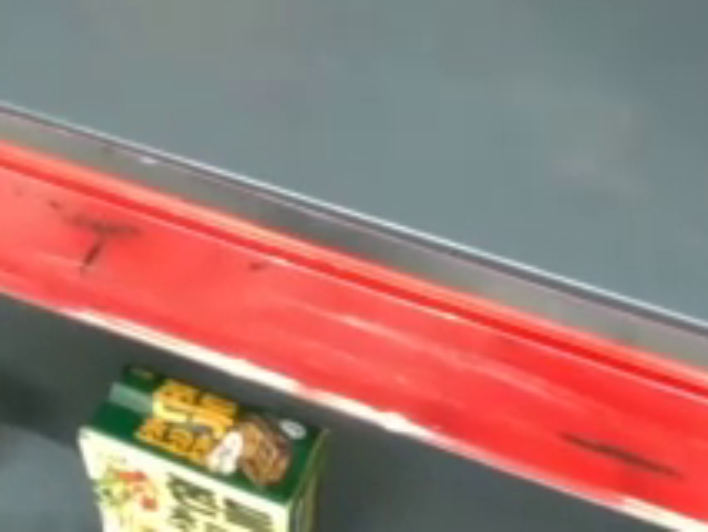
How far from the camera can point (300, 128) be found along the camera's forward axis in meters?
0.287

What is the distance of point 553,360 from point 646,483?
0.131ft

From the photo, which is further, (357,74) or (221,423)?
(221,423)

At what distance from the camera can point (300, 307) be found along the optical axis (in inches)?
10.78

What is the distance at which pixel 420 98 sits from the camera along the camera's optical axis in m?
0.298

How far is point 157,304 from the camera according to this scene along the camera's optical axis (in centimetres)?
28.5

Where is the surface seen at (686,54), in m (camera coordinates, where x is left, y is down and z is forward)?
(-0.095, -0.060, 0.320)

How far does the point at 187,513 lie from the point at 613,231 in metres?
0.333

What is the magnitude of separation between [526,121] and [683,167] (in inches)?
1.66

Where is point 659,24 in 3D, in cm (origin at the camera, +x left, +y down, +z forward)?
(-8.9, -7.0, 32.6)

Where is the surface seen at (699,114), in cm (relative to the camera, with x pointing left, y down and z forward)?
(-9.4, -4.1, 30.5)

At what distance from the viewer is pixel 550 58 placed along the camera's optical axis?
313mm

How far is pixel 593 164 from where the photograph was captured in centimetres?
28.9

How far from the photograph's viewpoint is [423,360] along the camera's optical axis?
0.902 feet

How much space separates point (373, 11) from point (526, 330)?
0.111 meters

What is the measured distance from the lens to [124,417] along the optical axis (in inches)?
20.66

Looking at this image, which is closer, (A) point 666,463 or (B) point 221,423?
(A) point 666,463

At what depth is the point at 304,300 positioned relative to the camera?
272mm

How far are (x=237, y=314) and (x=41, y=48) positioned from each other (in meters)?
0.093

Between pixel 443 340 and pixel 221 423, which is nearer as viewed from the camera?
pixel 443 340
